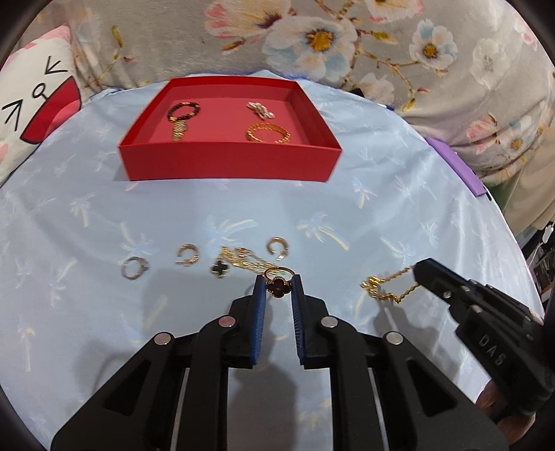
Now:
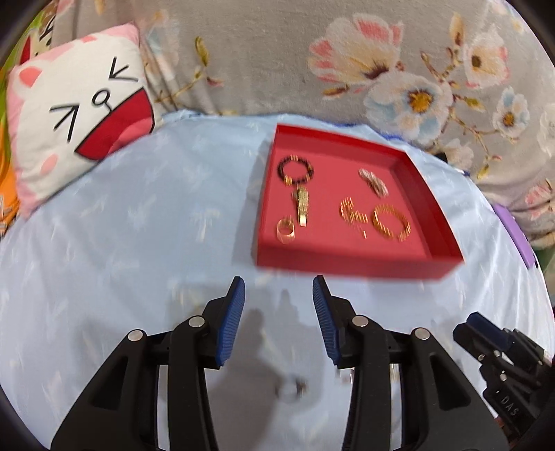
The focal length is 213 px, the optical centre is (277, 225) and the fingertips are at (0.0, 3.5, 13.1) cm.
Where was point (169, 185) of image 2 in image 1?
[85, 143]
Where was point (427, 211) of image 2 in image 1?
[310, 120]
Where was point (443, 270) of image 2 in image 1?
[327, 166]
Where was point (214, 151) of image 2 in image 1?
[123, 112]
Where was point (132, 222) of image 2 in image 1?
[56, 173]
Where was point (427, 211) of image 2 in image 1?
[310, 121]
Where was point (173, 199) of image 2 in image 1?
[86, 151]
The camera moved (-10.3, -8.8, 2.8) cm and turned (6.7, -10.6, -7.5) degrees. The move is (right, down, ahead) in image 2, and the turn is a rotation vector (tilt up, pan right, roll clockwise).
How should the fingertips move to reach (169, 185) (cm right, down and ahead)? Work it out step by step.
Match in image 1: (85, 143)
Lens distortion: too large to triangulate
Estimated depth ~ 26.5 cm
Right of the camera ~ -15.1 cm
Down from the camera ~ -5.5 cm
From the fingertips = (right, down, depth) - fingertips = (-15.1, -5.5, 26.5) - (0.0, 3.5, 13.1) = (-15.1, -9.0, 13.4) cm
Would the fingertips close on that exact spot? no
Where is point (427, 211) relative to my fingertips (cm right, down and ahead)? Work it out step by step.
Match in image 1: (310, 120)
Lens distortion: too large to triangulate
Estimated depth ~ 26.2 cm
Right of the camera ~ 22.4 cm
Down from the camera ~ -2.1 cm
From the fingertips = (right, down, depth) - fingertips = (22.4, -2.1, 26.2) - (0.0, 3.5, 13.1) = (22.4, -5.6, 13.1) cm
Would the fingertips close on that exact spot? no
